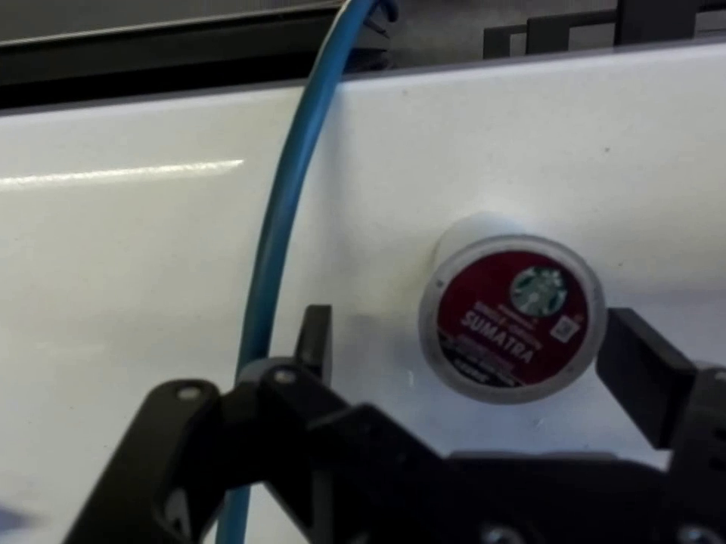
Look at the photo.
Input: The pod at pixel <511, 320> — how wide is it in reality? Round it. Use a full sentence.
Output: The width of the pod at pixel <511, 320> is 0.05 m.
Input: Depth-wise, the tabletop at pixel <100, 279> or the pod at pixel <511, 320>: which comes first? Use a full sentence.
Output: Comparing how far the tabletop at pixel <100, 279> and the pod at pixel <511, 320> are from the camera, the nearer is the pod.
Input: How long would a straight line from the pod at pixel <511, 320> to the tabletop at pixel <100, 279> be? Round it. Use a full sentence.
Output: The actual distance between the pod at pixel <511, 320> and the tabletop at pixel <100, 279> is close to 0.14 m.
